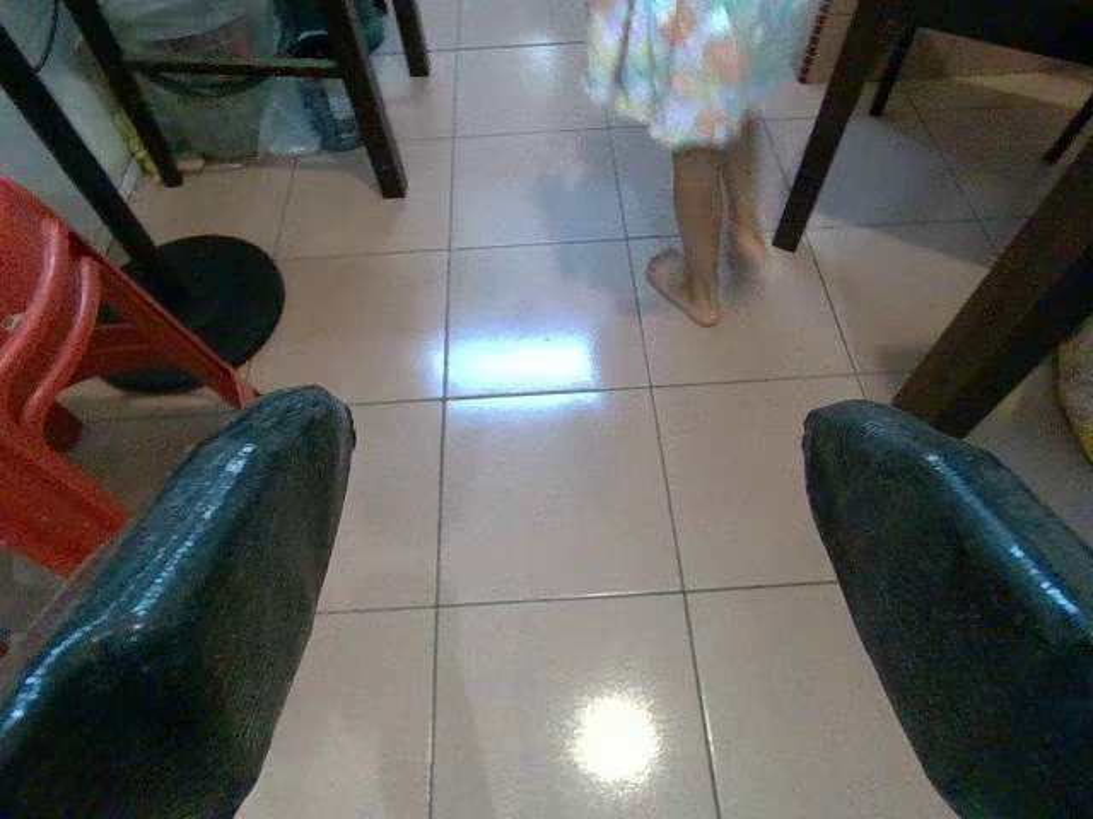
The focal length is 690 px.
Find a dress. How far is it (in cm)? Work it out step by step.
Position in the image: (685, 67)
Opposite edges: (588, 75), (786, 75)
Size in the image = 786 - 588 = 198 px
Actual size ≈ 19.8 cm
Distance = focal length · actual size / size in the image = 690 · 19.8 / 198 = 69.0 cm
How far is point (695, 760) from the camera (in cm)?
68.0
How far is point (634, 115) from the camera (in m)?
0.720
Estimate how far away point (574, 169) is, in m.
1.124
